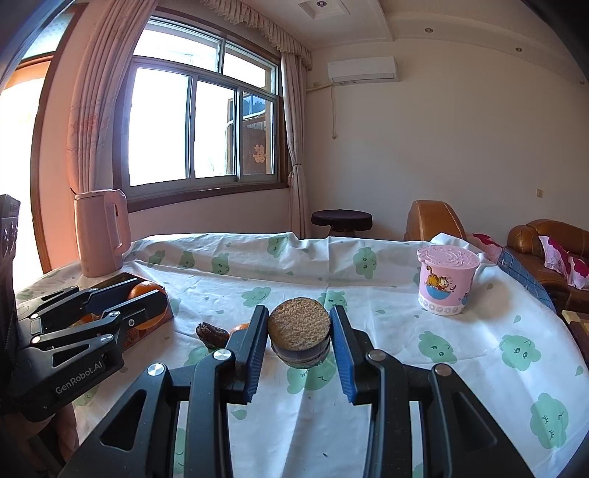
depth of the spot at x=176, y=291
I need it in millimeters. 363 millimeters.
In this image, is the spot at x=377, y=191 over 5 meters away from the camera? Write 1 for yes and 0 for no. 0
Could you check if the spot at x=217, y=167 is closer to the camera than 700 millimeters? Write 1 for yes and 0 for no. 0
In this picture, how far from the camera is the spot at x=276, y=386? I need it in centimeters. 18.8 centimeters.
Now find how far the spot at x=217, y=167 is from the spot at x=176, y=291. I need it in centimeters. 164.3 centimeters.
